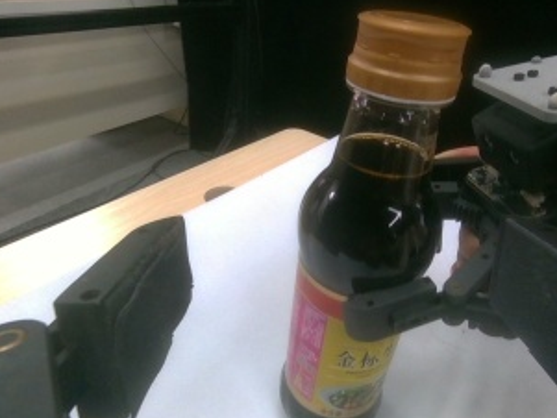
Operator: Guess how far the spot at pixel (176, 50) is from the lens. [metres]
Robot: 1.782 meters
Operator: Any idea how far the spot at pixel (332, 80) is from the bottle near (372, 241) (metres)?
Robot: 1.117 meters
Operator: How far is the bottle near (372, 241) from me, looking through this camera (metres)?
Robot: 0.159 meters
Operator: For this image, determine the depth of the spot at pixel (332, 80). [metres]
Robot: 1.196 meters
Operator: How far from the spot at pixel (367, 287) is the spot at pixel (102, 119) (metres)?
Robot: 1.678 meters
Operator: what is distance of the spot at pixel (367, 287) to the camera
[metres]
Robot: 0.165 meters
